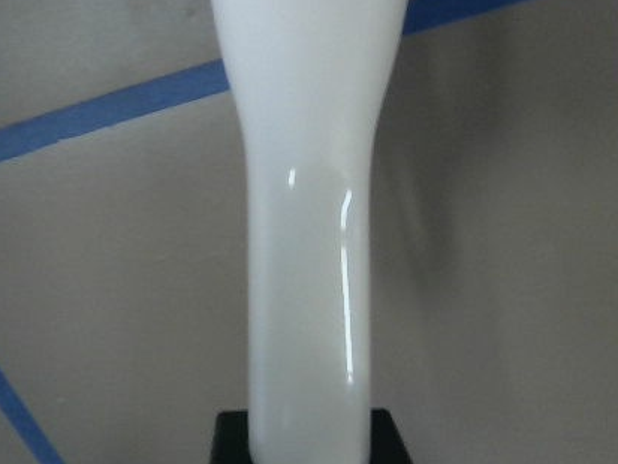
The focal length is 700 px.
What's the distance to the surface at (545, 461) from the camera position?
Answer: 294 millimetres.
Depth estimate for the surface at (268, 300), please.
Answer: 123 millimetres.
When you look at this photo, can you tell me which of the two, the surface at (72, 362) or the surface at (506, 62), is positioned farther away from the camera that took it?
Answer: The surface at (72, 362).
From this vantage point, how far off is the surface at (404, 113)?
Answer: 205 millimetres.
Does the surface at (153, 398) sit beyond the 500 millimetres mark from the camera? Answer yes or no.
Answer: No.
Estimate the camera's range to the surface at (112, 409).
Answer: 265 millimetres.
